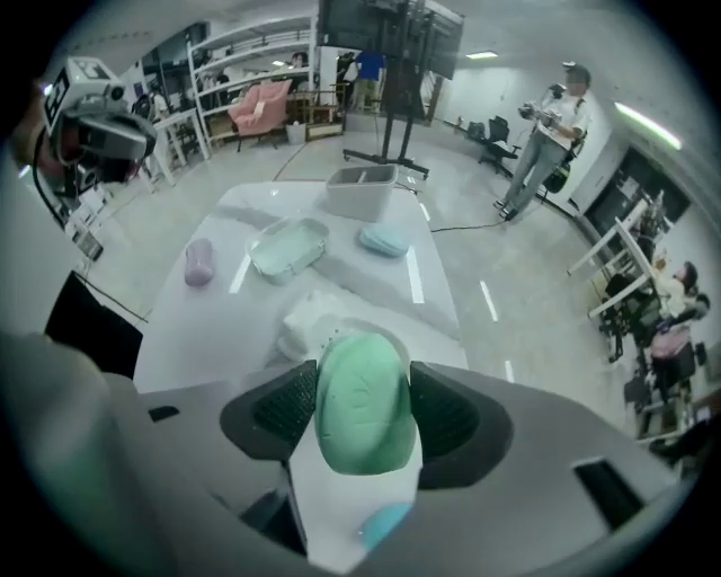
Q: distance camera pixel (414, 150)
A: 2.09 meters.
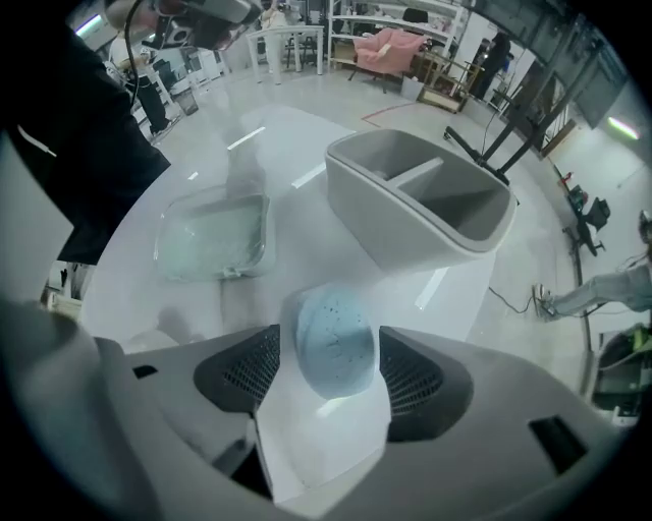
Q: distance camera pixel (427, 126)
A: 1.04 meters.
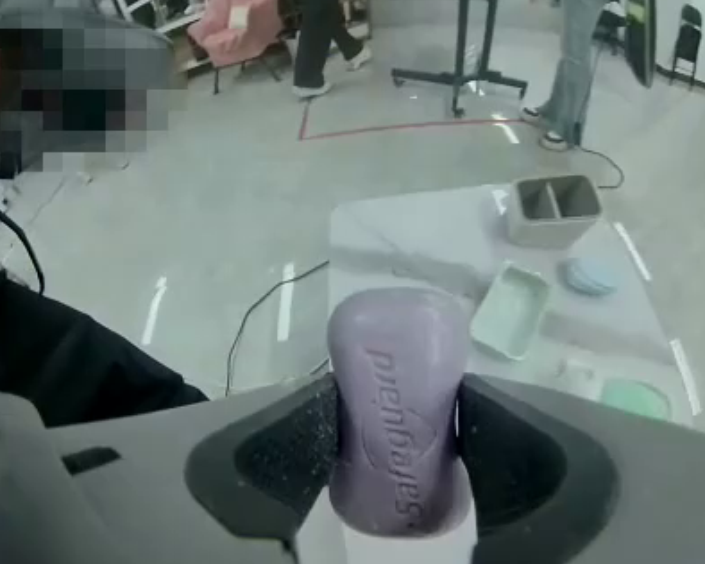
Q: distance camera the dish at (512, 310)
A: 0.33 meters.
